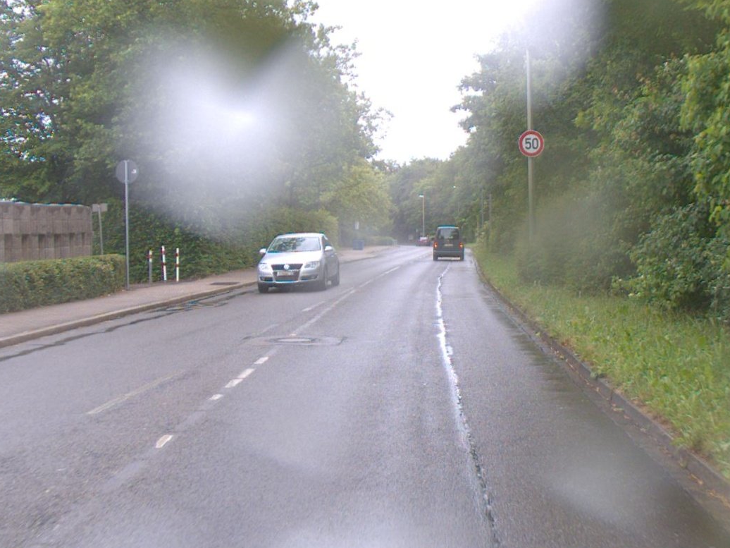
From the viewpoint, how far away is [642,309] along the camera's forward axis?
15.1 metres

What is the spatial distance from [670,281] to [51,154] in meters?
28.5

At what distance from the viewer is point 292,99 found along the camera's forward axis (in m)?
46.6

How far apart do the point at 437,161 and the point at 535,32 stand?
9.23 metres

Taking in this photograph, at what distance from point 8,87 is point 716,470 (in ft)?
119

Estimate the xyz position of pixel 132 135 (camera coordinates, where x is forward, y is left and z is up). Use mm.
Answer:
(36090, 7329, 4181)

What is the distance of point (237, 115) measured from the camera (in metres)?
38.1

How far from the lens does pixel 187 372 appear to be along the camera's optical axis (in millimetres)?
12575

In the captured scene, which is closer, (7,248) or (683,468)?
(683,468)

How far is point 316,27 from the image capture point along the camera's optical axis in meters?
53.8

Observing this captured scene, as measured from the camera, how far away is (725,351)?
33.7ft

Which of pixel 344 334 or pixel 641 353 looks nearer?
pixel 641 353

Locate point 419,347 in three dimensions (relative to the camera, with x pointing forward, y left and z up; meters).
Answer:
(14.77, -0.71, -0.90)

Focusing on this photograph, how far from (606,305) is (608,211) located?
2337 mm

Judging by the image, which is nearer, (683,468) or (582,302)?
(683,468)

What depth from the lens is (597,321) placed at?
572 inches

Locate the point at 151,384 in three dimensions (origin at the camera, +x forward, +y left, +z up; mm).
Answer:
(11643, 2143, -1049)

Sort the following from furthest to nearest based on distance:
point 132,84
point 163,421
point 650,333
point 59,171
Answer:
point 59,171, point 132,84, point 650,333, point 163,421

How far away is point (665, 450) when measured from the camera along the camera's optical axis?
804cm

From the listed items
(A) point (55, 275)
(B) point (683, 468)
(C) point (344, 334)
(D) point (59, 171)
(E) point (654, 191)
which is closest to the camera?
(B) point (683, 468)

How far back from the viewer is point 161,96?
116 ft

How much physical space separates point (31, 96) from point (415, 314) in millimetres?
23045

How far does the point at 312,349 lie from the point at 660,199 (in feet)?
15.8
